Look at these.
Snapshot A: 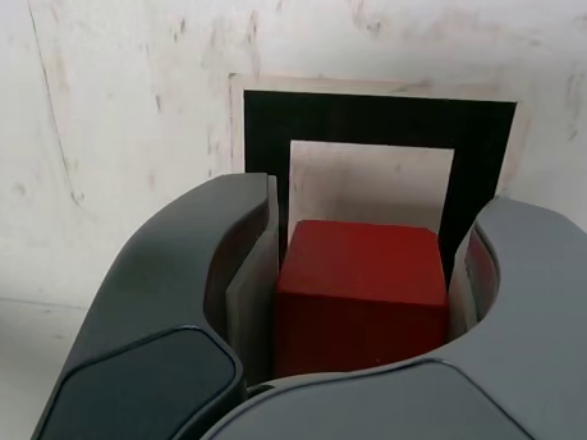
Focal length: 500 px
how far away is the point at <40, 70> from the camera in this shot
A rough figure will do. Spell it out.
nineteen centimetres
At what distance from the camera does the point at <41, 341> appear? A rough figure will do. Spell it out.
twenty-six centimetres
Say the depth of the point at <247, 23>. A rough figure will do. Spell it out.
eighteen centimetres
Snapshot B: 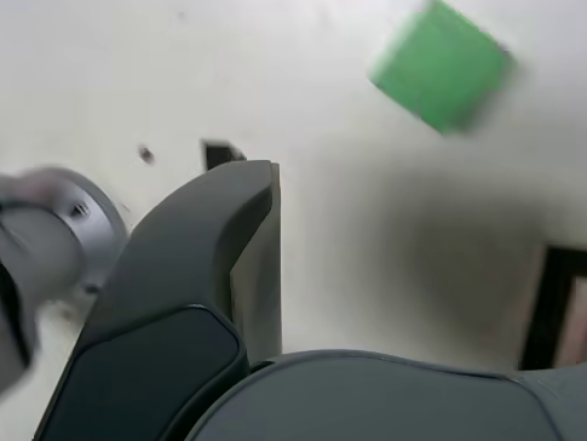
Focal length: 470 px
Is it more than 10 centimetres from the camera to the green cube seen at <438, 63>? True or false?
true
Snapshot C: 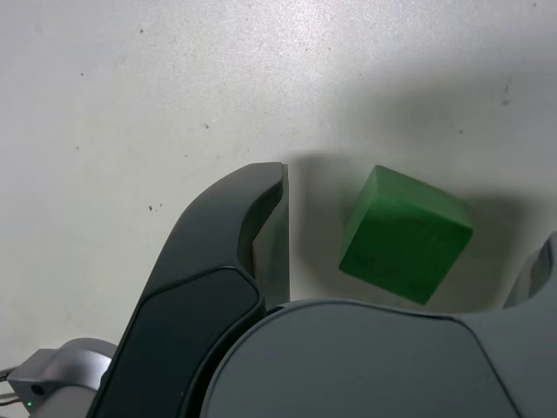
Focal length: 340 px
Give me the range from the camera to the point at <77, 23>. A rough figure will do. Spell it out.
seventeen centimetres
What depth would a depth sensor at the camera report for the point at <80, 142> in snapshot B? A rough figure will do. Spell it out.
thirty-one centimetres
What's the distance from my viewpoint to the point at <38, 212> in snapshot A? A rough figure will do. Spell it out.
twenty-two centimetres
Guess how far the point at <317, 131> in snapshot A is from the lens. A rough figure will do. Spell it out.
nineteen centimetres
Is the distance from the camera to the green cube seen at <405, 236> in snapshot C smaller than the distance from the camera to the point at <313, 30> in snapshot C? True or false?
true
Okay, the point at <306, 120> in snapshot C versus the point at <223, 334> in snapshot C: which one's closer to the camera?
the point at <223, 334> in snapshot C
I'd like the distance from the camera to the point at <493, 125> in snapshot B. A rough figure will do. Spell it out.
twenty-three centimetres
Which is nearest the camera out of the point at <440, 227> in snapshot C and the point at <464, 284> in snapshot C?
the point at <440, 227> in snapshot C
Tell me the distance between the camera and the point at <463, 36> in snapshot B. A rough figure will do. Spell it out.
twenty centimetres
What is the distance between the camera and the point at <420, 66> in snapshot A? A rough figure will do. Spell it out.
eighteen centimetres
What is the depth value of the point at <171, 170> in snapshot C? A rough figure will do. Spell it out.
nineteen centimetres
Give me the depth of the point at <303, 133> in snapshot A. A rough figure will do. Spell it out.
nineteen centimetres
